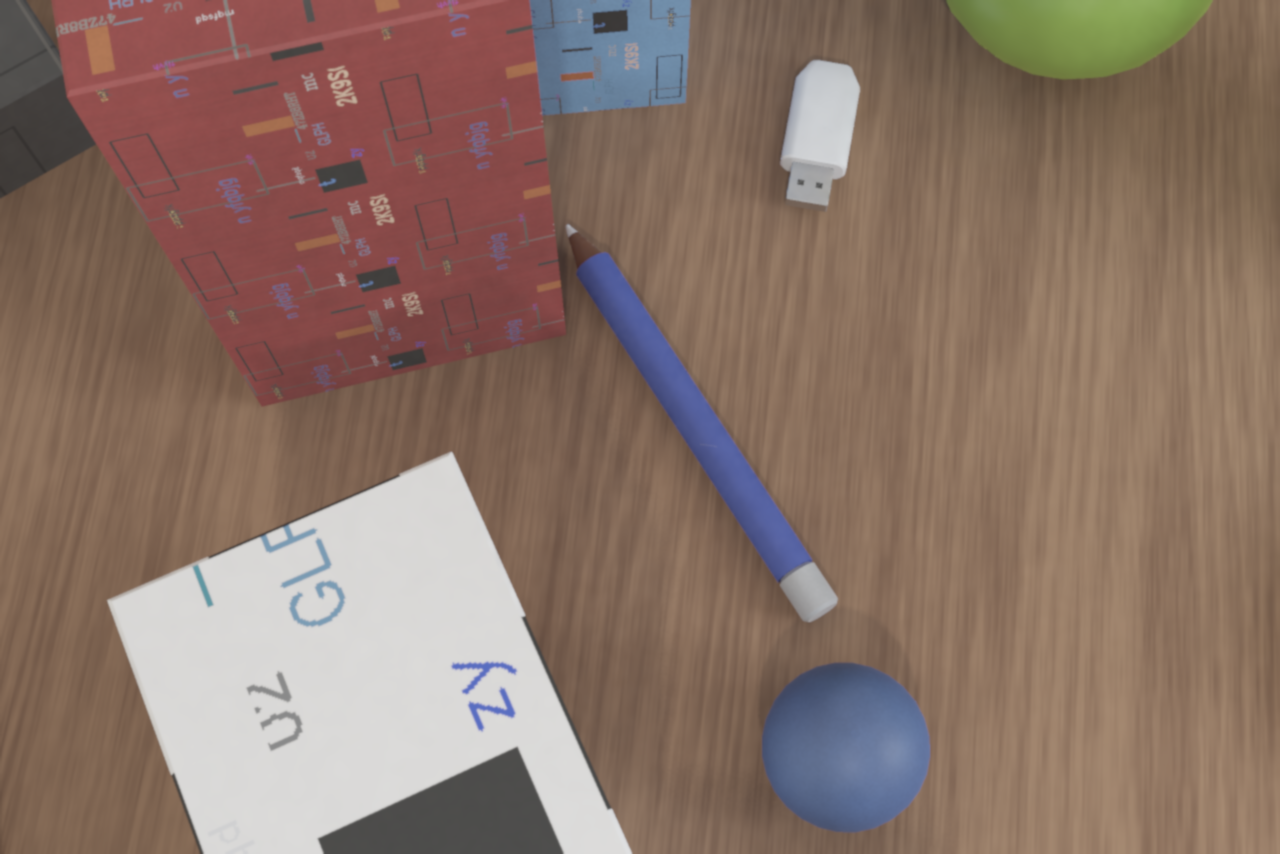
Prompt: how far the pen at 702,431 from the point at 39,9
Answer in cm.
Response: 24.0

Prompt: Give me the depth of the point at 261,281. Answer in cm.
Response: 39.0

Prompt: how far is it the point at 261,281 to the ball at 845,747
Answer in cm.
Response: 17.4

